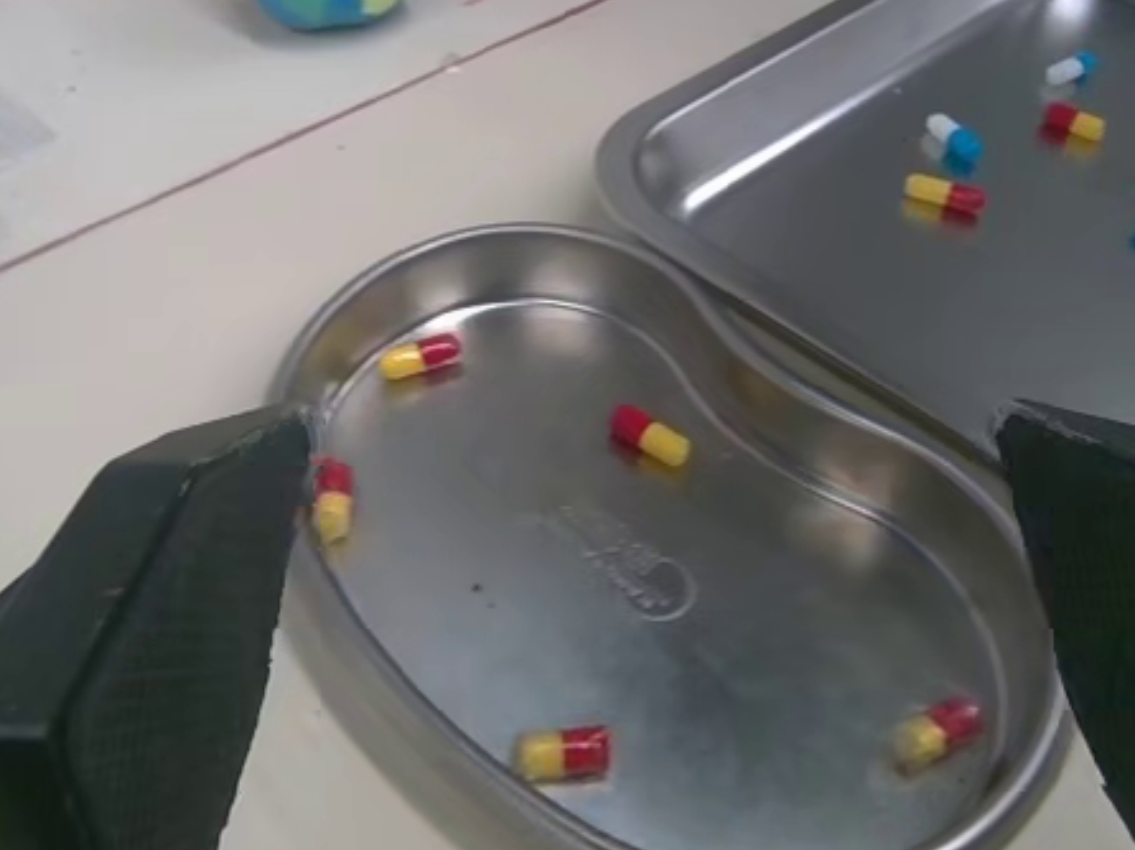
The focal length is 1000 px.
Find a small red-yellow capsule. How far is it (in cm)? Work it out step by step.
Pixel: (634, 426)
Edge pixels: (615, 418), (687, 454)
Size in pixels = sqrt((687 - 615)**2 + (454 - 418)**2) = 80 px
Real size ~ 1.9 cm
Distance from the camera = focal length * real size / size in pixels = 1000 * 1.9 / 80 = 23.8 cm
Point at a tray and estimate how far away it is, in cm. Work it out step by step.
Pixel: (749, 609)
Edge pixels: (298, 340), (1005, 838)
Size in pixels = sqrt((1005 - 298)**2 + (838 - 340)**2) = 865 px
Real size ~ 16.9 cm
Distance from the camera = focal length * real size / size in pixels = 1000 * 16.9 / 865 = 19.5 cm
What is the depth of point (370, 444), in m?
0.232
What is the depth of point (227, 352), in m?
0.251
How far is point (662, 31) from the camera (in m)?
0.374
